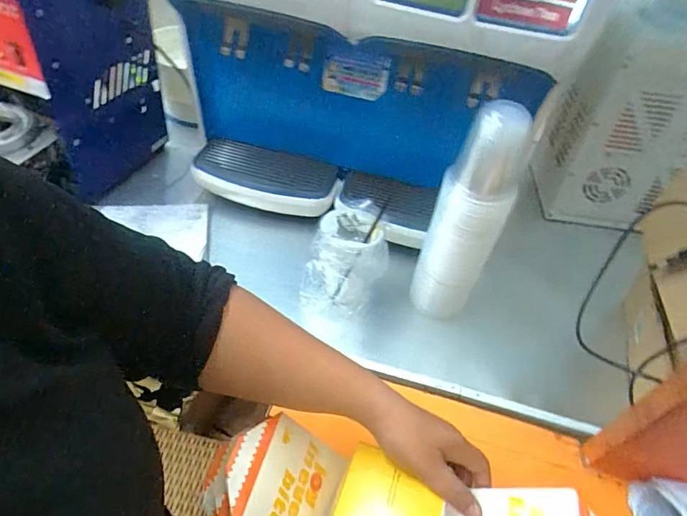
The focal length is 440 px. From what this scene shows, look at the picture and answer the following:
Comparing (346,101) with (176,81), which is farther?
(176,81)

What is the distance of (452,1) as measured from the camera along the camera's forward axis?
1.660 ft

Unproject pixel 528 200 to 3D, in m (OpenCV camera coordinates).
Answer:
(0.377, -0.117, 0.897)

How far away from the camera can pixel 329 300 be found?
66.8cm

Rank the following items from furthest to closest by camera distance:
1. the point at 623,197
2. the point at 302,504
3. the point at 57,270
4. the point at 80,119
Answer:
the point at 623,197 → the point at 80,119 → the point at 302,504 → the point at 57,270

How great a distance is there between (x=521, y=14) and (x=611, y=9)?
106 millimetres

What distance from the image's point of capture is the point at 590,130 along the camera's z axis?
2.553 ft

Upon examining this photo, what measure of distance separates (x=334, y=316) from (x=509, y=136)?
1.145ft

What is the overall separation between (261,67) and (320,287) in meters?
0.35

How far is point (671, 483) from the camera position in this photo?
0.48 metres

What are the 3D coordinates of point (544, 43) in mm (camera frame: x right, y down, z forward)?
(237, -252, 520)

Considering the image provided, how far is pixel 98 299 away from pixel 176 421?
5.30 inches

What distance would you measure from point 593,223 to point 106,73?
3.056 ft

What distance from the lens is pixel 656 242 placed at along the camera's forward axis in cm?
52.0

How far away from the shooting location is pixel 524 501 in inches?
15.59

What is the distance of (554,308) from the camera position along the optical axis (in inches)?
32.28

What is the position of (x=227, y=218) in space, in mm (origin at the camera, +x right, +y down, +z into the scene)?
(-213, -73, 807)

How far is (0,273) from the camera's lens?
1.099ft

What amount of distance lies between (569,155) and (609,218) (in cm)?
15.2

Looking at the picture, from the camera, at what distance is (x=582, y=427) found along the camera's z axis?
56.8 centimetres

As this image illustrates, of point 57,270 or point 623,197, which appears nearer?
point 57,270

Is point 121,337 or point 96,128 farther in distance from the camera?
point 96,128

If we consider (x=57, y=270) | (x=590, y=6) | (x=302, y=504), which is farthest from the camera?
(x=590, y=6)
